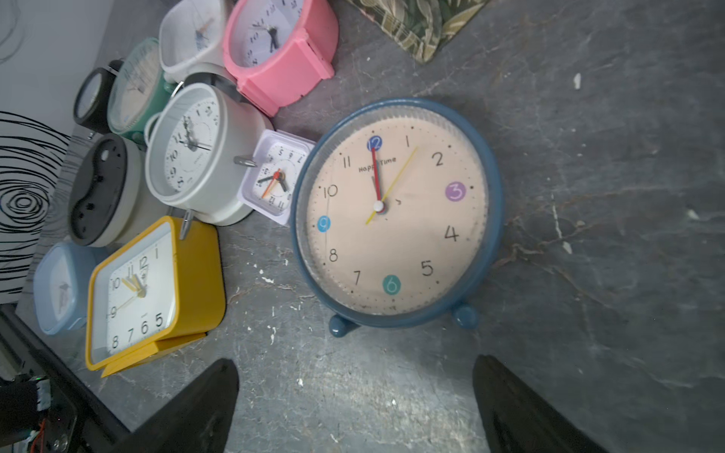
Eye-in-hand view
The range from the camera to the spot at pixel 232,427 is 203mm.
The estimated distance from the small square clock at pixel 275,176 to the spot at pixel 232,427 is 190mm.
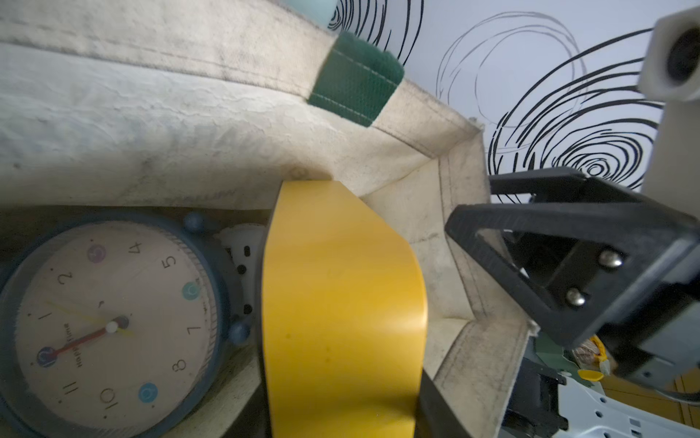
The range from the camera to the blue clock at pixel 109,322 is 139mm.
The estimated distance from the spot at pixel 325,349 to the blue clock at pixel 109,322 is 155mm.
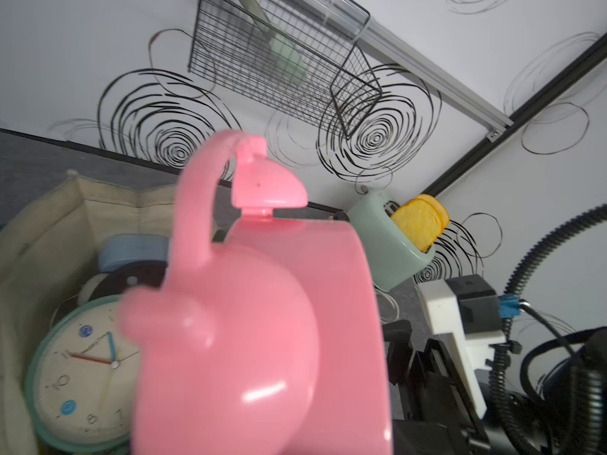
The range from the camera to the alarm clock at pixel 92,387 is 218mm.
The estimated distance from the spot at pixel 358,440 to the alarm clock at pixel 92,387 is 273mm.
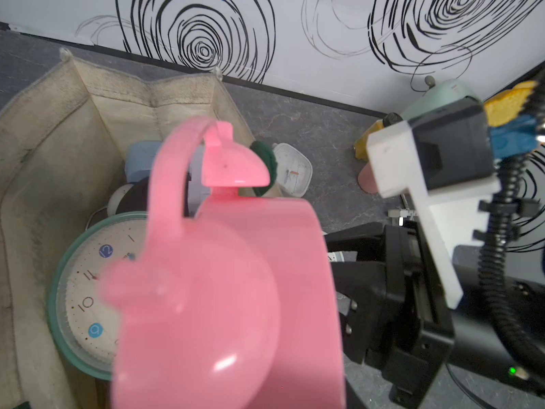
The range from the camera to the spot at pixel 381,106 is 669mm.
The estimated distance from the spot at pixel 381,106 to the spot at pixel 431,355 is 681mm.
